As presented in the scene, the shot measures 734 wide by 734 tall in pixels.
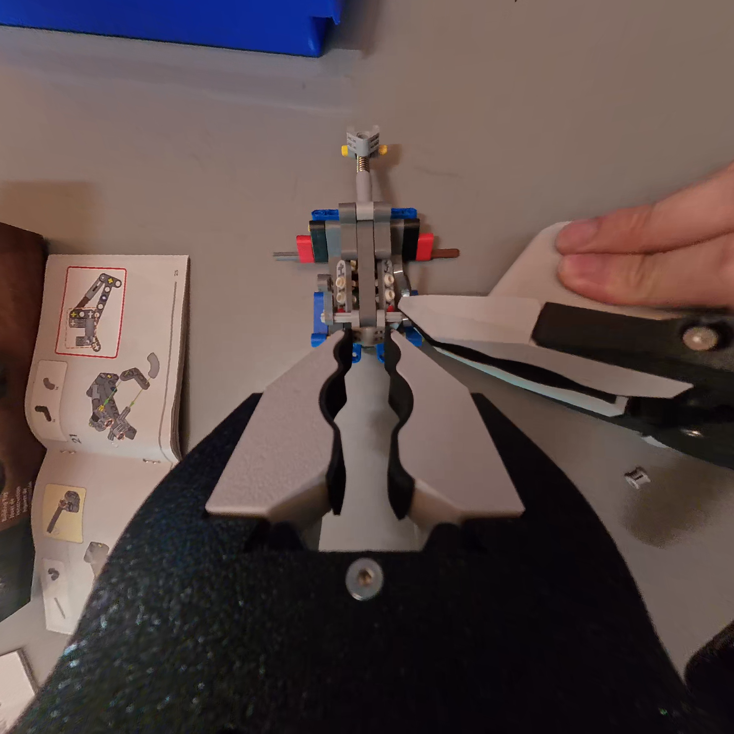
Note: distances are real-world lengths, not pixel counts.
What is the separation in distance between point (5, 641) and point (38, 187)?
1.081ft

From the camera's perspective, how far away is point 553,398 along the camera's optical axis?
0.483ft

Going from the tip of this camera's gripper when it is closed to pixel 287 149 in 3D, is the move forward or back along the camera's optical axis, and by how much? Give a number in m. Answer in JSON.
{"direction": "forward", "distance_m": 0.033}

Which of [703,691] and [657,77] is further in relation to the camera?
[657,77]

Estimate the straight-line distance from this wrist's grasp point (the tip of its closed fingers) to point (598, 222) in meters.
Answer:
0.098

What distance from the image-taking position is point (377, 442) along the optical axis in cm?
18.6

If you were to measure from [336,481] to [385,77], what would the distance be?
0.220 meters

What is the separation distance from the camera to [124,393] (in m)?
0.197

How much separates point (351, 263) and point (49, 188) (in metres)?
0.224

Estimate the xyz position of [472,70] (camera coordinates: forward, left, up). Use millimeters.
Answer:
(170, -58, 163)

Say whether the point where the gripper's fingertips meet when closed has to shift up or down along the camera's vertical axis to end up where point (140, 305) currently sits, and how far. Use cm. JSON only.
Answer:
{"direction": "up", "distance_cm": 2.5}

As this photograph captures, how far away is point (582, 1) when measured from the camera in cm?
16.1

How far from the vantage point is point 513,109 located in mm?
168

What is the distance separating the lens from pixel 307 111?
0.601 feet

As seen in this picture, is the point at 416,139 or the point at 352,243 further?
the point at 416,139

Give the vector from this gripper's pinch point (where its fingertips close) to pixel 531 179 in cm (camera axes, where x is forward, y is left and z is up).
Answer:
(1.6, -9.0, 8.8)

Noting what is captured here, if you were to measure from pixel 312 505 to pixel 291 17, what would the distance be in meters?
0.228

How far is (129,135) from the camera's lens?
19.9 centimetres

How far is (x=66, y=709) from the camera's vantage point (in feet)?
0.131

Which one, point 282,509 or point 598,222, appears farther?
point 598,222

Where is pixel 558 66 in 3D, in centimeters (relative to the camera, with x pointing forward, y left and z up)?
(16.4, -10.2, 16.0)

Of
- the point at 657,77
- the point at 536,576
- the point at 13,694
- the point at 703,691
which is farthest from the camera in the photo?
the point at 13,694

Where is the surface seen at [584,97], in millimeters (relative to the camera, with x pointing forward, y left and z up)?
(163, -115, 143)

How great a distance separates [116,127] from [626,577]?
31.8 centimetres

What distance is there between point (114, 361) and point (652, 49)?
0.350 metres

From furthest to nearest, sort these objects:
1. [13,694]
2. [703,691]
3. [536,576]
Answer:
[13,694] > [703,691] > [536,576]

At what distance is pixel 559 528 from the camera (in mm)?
61
